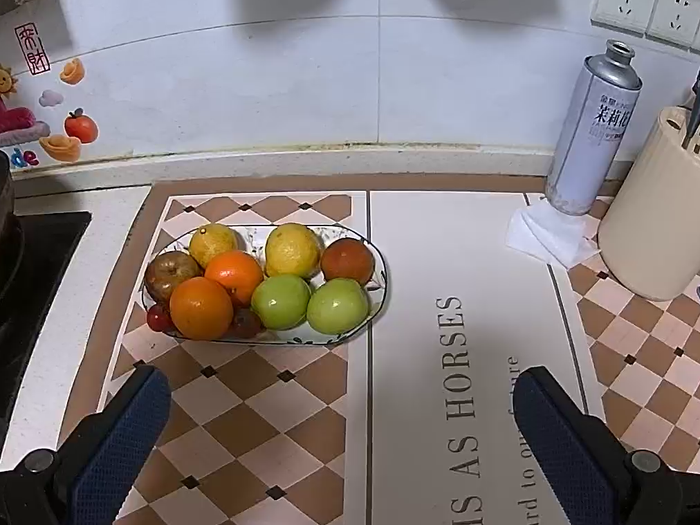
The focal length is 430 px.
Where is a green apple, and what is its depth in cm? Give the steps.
Position in the image: (279, 301)
Endpoints: (251, 301), (308, 301)
Size in the image = 308 - 251 = 57 px
Actual size ≈ 5.7 cm
Depth = focal length · actual size / size in the image = 430 · 5.7 / 57 = 43.0 cm
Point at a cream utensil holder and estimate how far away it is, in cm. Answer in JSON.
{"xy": [675, 207], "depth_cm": 35.8}
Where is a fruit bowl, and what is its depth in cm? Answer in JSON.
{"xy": [252, 236], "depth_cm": 51.7}
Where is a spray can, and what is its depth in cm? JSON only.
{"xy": [606, 92], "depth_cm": 40.2}
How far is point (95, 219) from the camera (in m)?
0.584
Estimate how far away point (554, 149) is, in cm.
57.4
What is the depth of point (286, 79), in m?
0.509
